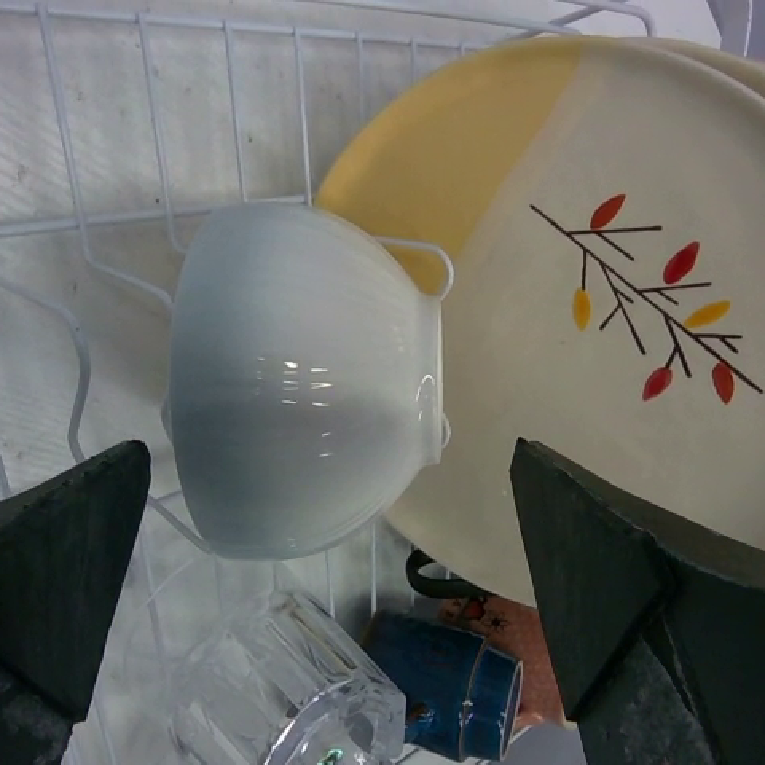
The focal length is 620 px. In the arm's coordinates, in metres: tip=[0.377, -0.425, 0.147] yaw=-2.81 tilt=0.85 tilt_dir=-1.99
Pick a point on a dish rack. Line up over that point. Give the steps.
Dish rack: pixel (26, 187)
Spot straight below the gripper: (286, 469)
Error right in the picture ≈ -0.031 m
Error up in the picture ≈ 0.073 m
Picture right, in the arm's axes = (cos(yaw), sin(yaw)) = (cos(-2.81), sin(-2.81)) = (-0.946, -0.326)
Picture up, in the arm's axes = (-sin(yaw), cos(yaw)) = (0.326, -0.946)
Move = error right × picture right + error up × picture up = -0.031 × (-0.946, -0.326) + 0.073 × (0.326, -0.946) = (0.053, -0.059) m
Goal = tip + move = (0.377, -0.425) + (0.053, -0.059) = (0.430, -0.484) m
Distance to move = √(0.053² + (-0.059)²) = 0.079 m
Already lined up (within 0.02 m)? 0.079 ≥ 0.02, so no
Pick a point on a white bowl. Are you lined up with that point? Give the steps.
White bowl: pixel (306, 367)
Spot straight below the gripper: (286, 469)
Error right in the picture ≈ 0.006 m
Error up in the picture ≈ 0.027 m
Picture right, in the arm's axes = (cos(yaw), sin(yaw)) = (cos(-2.81), sin(-2.81)) = (-0.946, -0.326)
Picture up, in the arm's axes = (-sin(yaw), cos(yaw)) = (0.326, -0.946)
Move = error right × picture right + error up × picture up = 0.006 × (-0.946, -0.326) + 0.027 × (0.326, -0.946) = (0.003, -0.027) m
Goal = tip + move = (0.377, -0.425) + (0.003, -0.027) = (0.380, -0.452) m
Distance to move = √(0.003² + (-0.027)²) = 0.027 m
Lined up (within 0.02 m)? 0.027 ≥ 0.02, so no
